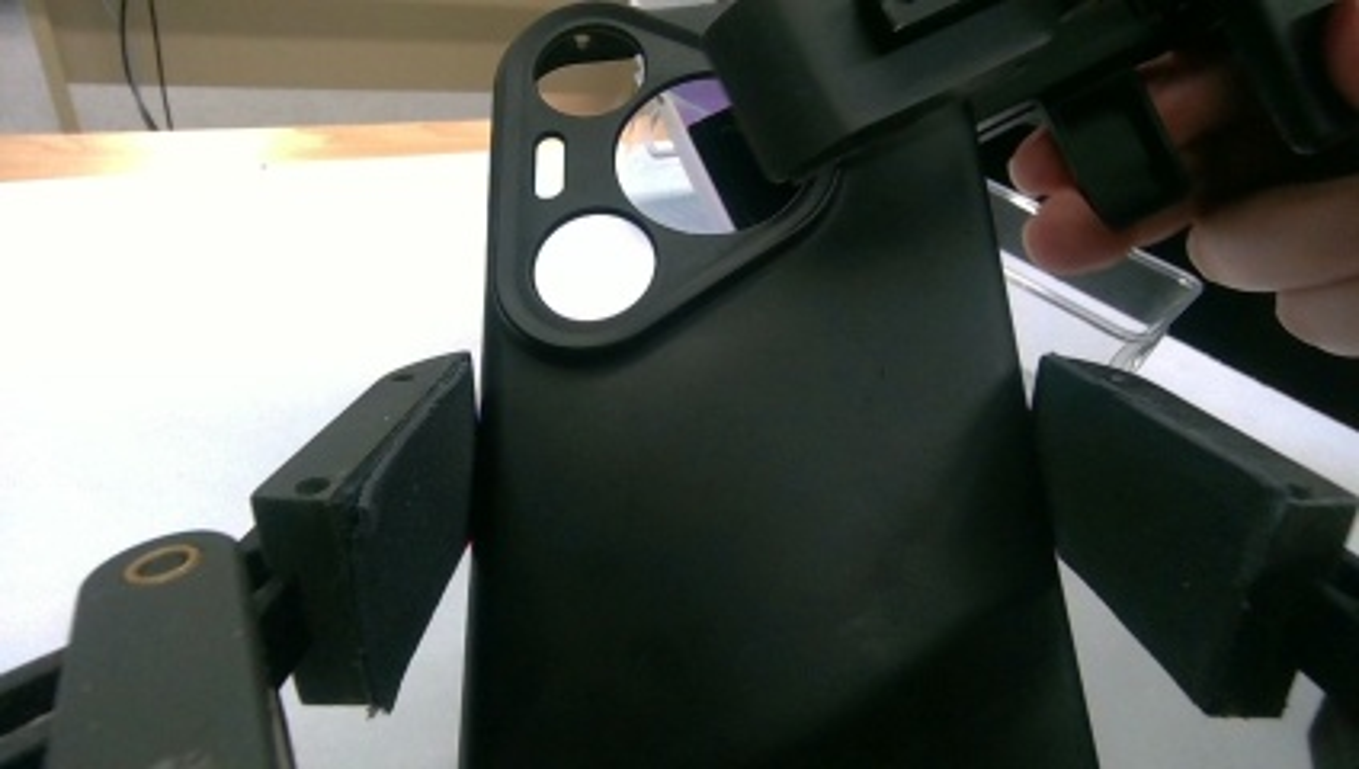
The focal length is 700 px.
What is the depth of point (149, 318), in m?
0.236
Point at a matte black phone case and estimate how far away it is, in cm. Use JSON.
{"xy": [767, 594], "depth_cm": 8.3}
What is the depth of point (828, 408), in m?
0.088
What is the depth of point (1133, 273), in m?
0.302
